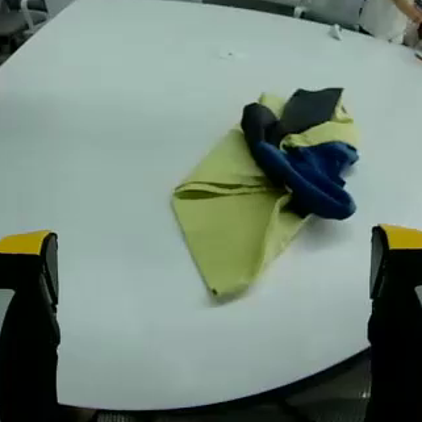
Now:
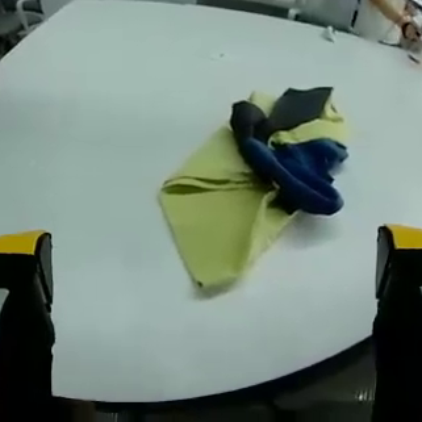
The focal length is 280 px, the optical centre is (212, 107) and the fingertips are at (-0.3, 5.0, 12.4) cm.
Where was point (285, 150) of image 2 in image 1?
[297, 153]
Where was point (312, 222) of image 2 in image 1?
[324, 227]
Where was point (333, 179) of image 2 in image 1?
[344, 182]
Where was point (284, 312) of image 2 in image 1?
[297, 317]
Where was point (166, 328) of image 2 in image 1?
[178, 335]
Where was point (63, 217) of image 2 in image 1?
[71, 220]
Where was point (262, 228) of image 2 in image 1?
[275, 232]
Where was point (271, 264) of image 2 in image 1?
[283, 268]
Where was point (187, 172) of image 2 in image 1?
[199, 176]
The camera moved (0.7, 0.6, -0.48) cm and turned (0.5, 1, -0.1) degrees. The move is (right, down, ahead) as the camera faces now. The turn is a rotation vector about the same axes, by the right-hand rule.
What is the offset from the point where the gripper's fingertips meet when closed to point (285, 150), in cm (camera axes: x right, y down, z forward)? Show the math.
Same point in image 1: (297, 153)
Lens distortion: small
Without the rotation = (297, 153) rotated by (-0.5, -1, 0.1) degrees = (292, 155)
Shift in x = 292 - 285 = 7 px, too small to triangulate
Depth ~ 31.0 cm
Right of the camera ~ 8.4 cm
Down from the camera ~ 4.9 cm
From the fingertips = (right, down, depth) - fingertips = (8.4, 4.9, 31.0) - (-0.3, 5.0, 12.4) = (8.7, -0.1, 18.6) cm
Is that point where the fingertips would close? no
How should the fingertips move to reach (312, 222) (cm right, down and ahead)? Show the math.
Same point in image 1: (324, 227)
Lens distortion: too large to triangulate
Depth ~ 26.1 cm
Right of the camera ~ 10.4 cm
Down from the camera ~ 12.0 cm
From the fingertips = (right, down, depth) - fingertips = (10.4, 12.0, 26.1) - (-0.3, 5.0, 12.4) = (10.7, 7.0, 13.7) cm
Is that point where the fingertips would close? no
